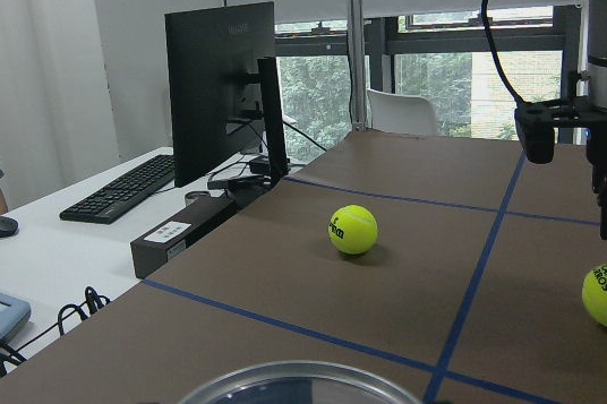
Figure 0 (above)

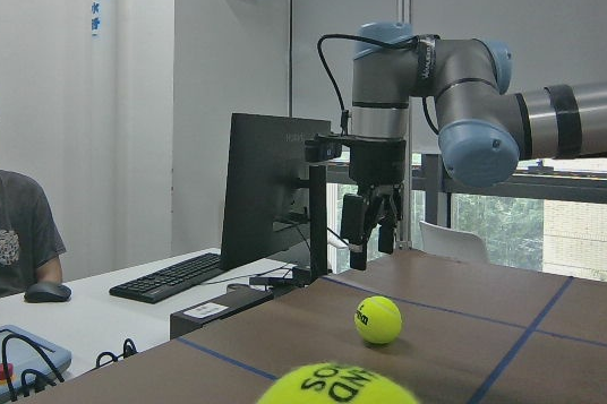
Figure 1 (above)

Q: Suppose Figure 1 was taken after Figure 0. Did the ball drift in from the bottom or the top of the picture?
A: the top
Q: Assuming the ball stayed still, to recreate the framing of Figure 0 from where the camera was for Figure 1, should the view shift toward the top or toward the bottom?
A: toward the bottom
